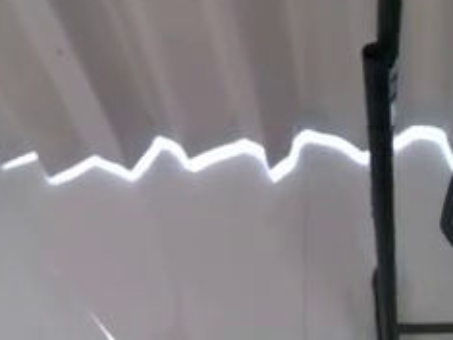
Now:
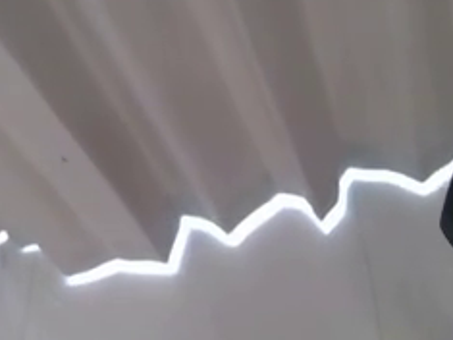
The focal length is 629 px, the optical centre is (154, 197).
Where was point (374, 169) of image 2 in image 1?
[327, 134]
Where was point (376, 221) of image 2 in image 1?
[320, 178]
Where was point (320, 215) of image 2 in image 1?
[271, 164]
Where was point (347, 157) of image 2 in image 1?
[303, 119]
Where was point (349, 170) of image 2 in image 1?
[305, 132]
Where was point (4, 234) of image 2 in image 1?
out of view
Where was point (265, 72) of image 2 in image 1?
[237, 26]
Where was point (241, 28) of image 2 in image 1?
out of view
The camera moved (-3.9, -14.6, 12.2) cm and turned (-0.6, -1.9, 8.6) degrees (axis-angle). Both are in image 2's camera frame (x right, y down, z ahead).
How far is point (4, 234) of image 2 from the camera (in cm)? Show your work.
Match in image 1: out of view, so can't triangulate
Depth ≈ 141.7 cm
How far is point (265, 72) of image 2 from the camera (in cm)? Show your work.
Match in image 1: (237, 26)
Lens distortion: small
Corrected for the turn = (237, 26) rotated by (0.6, 1.9, -8.6) degrees = (231, 6)
Shift in y = 6 − 72 = -66 px
Pixels from centre = 6 − 197 = -191 px
Depth = (focal length × move down − pixels from centre × move ahead) ÷ shift = (629 × (-14.6) − (-191) × 12.2) ÷ (-66) = (-9183.4 − (-2330.2)) ÷ (-66) = -6853.2 ÷ (-66) = 103.8 cm
